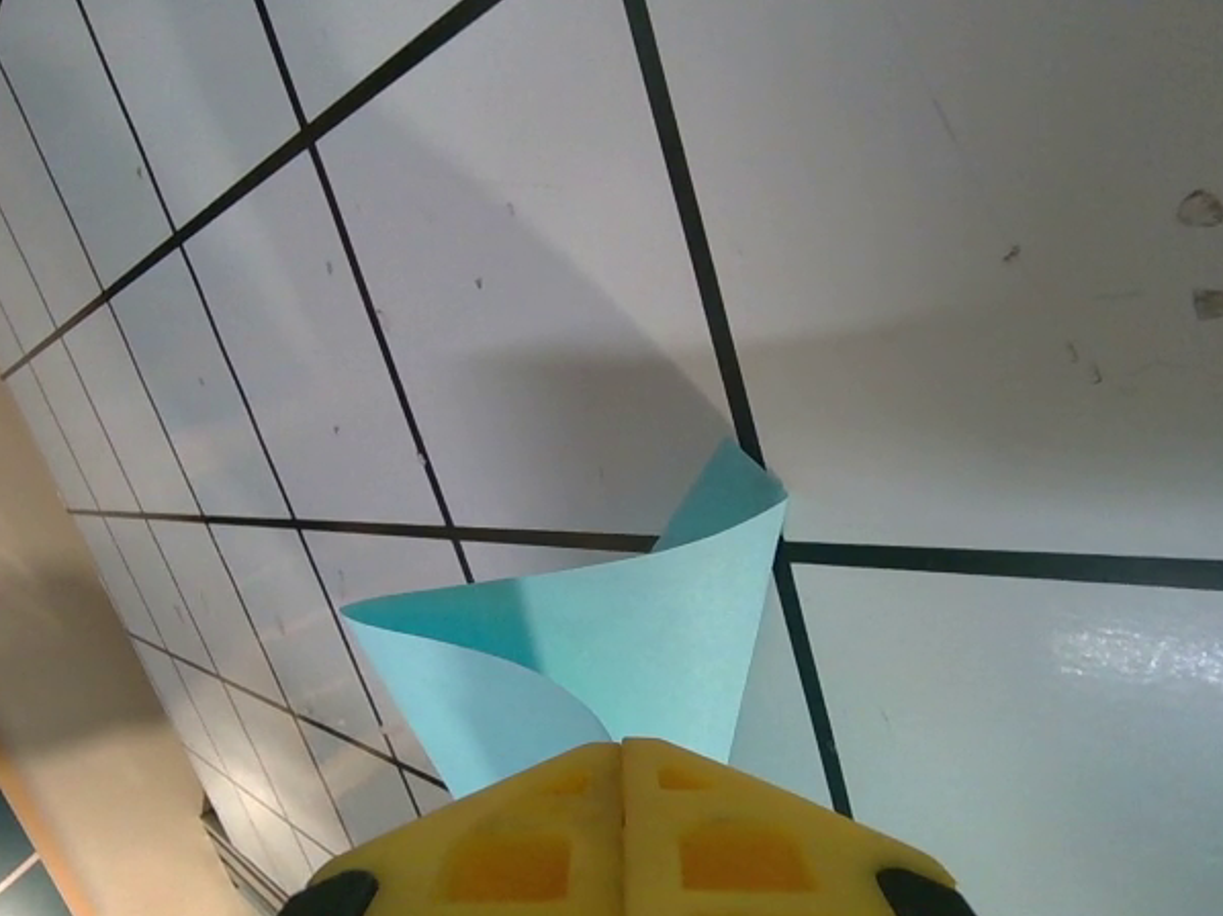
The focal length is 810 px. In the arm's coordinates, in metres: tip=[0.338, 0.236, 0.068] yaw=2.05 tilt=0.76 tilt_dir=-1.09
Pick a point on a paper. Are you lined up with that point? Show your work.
Paper: at (518, 671)
Spot straight below the gripper: (855, 585)
Error right in the picture ~ -0.030 m
Error up in the picture ~ -0.005 m
Picture right, in the arm's axes = (cos(yaw), sin(yaw)) = (cos(2.05), sin(2.05)) = (-0.461, 0.887)
Picture up, in the arm's axes = (-sin(yaw), cos(yaw)) = (-0.887, -0.461)
Move = error right * picture right + error up * picture up = -0.030 * (-0.461, 0.887) + (-0.005) * (-0.887, -0.461) = (0.018, -0.024) m
Goal = tip + move = (0.338, 0.236) + (0.018, -0.024) = (0.356, 0.212) m
Length of the move = sqrt(0.018**2 + (-0.024)**2) = 0.030 m
Lined up (within 0.02 m)? 0.030 >= 0.02, so no
